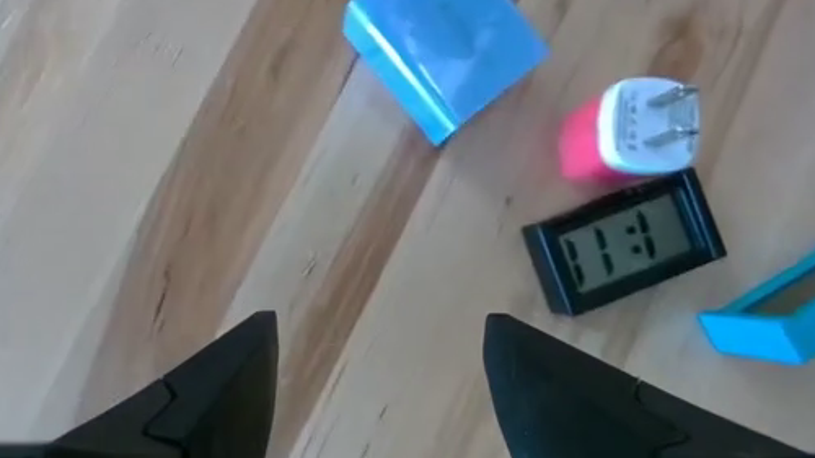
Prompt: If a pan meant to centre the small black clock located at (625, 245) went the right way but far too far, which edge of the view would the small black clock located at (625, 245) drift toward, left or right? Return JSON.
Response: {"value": "left"}

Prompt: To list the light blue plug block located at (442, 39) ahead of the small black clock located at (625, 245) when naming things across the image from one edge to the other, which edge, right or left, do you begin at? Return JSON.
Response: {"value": "left"}

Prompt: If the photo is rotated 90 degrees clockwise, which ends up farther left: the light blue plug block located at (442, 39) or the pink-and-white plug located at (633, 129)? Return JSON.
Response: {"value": "the pink-and-white plug"}

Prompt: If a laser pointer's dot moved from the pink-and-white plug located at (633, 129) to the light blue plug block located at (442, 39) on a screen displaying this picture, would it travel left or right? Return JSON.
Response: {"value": "left"}

